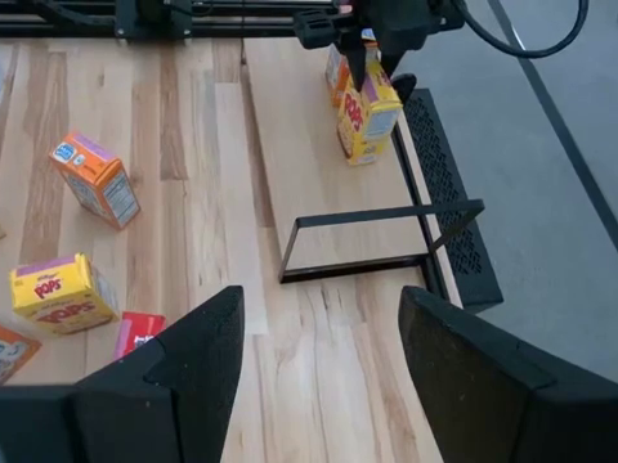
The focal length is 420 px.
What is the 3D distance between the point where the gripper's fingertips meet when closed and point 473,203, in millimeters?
385

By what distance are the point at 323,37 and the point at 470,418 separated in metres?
0.436

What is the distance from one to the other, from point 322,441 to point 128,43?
2.243 ft

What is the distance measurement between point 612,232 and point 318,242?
5.671ft

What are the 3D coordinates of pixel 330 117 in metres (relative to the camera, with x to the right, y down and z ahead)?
(0.031, -0.170, 0.632)

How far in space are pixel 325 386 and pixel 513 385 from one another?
0.478 metres

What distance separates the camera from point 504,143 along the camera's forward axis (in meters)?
1.884

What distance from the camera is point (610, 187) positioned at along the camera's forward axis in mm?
1873

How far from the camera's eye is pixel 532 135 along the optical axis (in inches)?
76.10

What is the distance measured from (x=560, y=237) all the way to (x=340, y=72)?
1495mm

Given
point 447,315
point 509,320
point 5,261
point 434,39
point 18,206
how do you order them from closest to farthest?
point 447,315
point 5,261
point 18,206
point 509,320
point 434,39

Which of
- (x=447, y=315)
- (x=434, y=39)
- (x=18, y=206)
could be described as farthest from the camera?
(x=434, y=39)

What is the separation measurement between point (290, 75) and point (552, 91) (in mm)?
1912

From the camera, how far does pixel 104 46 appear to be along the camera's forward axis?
26.83 inches

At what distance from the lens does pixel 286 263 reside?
1.652 ft

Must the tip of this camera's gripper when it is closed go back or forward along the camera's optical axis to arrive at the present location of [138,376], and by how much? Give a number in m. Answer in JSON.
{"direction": "back", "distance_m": 0.050}

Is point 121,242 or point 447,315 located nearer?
point 447,315

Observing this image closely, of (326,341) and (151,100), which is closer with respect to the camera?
(326,341)

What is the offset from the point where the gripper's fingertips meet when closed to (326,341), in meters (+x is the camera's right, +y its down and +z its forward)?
(0.017, 0.121, 0.426)

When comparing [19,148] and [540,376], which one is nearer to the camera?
[540,376]

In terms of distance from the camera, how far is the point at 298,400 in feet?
1.633

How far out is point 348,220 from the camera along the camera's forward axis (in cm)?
41.0

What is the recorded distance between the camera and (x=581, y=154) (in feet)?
6.325

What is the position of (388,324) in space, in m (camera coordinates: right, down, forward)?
(0.104, 0.124, 0.559)

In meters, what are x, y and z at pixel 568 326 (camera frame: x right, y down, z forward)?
(0.932, 0.342, 1.548)

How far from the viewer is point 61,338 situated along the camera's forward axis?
477 millimetres

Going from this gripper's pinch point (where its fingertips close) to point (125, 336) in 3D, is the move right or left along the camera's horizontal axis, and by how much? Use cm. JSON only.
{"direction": "left", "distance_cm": 17.9}
